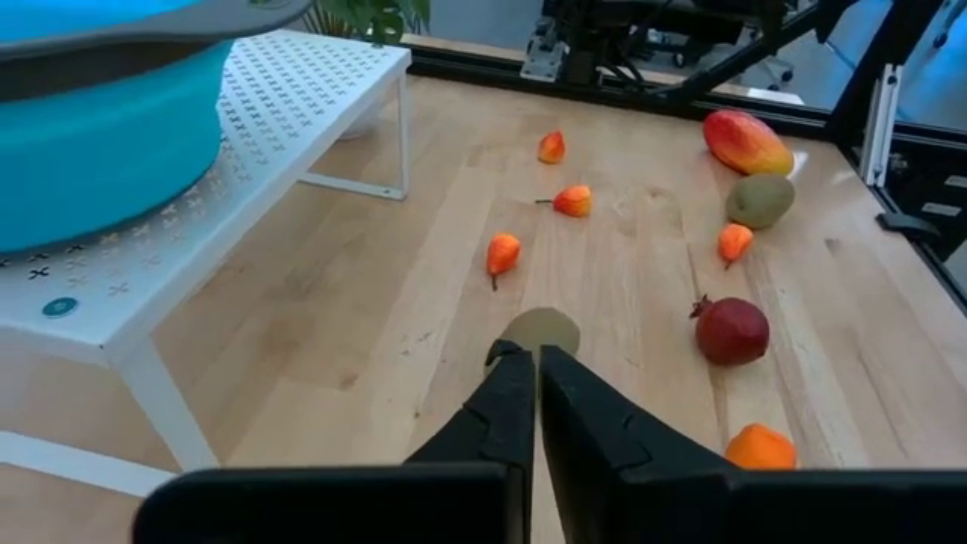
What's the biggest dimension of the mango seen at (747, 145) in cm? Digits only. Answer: 12.0
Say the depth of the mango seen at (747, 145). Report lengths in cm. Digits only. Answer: 55.3
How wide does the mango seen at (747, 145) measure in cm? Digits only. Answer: 5.9
